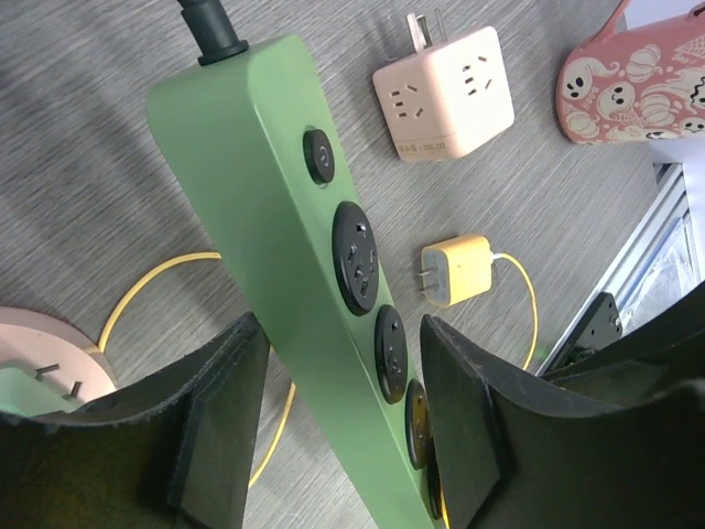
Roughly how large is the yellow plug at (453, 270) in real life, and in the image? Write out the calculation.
True span ≈ 5.2 cm
Endpoints: (423, 280), (493, 259)
Span in pixels = √((493 - 423)² + (280 - 259)²) = 73 px
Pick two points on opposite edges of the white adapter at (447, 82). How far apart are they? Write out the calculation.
True span ≈ 7.3 cm
Endpoints: (378, 98), (505, 70)
Span in pixels = √((505 - 378)² + (98 - 70)²) = 130 px
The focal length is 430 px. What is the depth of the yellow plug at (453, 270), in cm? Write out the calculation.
Distance from the camera = focal length × true span / span in pixels = 430 × 5.2 / 73 = 30.6 cm
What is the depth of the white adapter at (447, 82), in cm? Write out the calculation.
Distance from the camera = focal length × true span / span in pixels = 430 × 7.3 / 130 = 24.1 cm
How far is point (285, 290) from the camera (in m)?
0.122
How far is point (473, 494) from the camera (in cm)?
8.6
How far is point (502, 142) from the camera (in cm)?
33.9
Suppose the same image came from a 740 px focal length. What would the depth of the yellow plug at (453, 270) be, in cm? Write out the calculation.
Distance from the camera = focal length × true span / span in pixels = 740 × 5.2 / 73 = 52.7 cm
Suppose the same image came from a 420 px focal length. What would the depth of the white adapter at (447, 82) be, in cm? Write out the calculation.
Distance from the camera = focal length × true span / span in pixels = 420 × 7.3 / 130 = 23.6 cm
